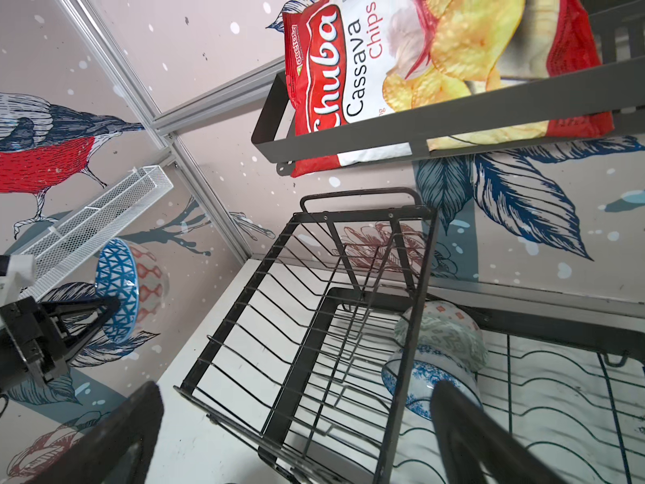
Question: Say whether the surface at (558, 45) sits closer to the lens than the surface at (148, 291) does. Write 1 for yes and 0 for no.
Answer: 1

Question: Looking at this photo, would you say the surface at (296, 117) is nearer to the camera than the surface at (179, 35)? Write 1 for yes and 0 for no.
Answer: 1

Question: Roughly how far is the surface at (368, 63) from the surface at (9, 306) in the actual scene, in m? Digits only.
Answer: 0.429

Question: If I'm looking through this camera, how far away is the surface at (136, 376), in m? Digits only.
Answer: 0.629

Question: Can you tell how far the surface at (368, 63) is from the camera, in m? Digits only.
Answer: 0.274

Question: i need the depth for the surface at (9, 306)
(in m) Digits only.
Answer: 0.246

